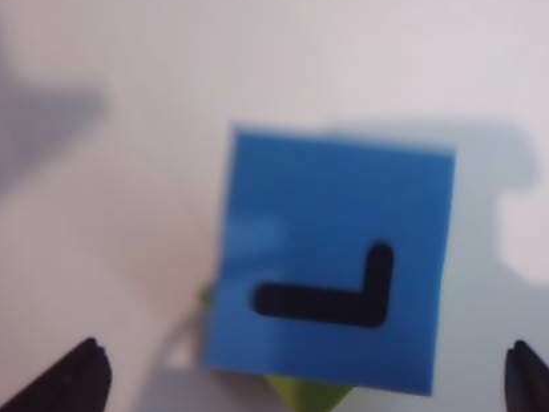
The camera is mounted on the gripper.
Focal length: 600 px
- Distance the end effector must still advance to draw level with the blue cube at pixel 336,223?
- Around 3.3 centimeters to go.
